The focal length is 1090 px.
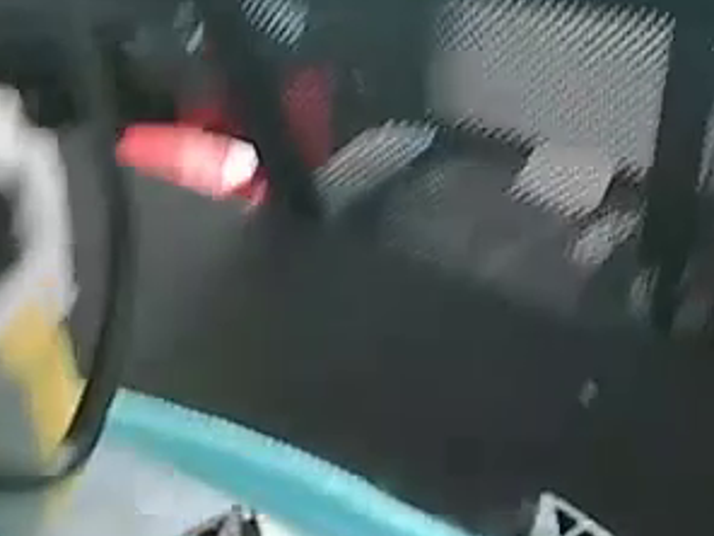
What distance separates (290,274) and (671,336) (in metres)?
0.186

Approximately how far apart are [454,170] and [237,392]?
15.9 centimetres

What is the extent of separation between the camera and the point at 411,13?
0.468 metres

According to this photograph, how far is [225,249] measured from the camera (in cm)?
57.1

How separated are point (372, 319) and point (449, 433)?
88mm

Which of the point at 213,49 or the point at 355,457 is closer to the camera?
the point at 355,457

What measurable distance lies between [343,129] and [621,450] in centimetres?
21.8

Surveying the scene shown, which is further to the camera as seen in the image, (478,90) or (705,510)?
(478,90)

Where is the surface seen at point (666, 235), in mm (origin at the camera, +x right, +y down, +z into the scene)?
(141, -15, 503)

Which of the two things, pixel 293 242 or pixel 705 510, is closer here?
pixel 705 510

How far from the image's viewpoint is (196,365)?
1.586 feet

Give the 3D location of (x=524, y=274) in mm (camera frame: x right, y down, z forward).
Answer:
(83, 3, 545)

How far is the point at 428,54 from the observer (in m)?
0.484

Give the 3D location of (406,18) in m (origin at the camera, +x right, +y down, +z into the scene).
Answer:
(0.021, -0.105, 0.471)

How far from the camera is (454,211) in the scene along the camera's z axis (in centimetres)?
56.3

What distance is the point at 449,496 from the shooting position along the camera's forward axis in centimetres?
40.8

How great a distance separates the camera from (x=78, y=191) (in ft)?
2.086

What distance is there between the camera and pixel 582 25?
43.0 centimetres

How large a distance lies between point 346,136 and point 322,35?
6.3cm

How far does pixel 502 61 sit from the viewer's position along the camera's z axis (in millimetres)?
465

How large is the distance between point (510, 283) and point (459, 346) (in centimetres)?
5.9
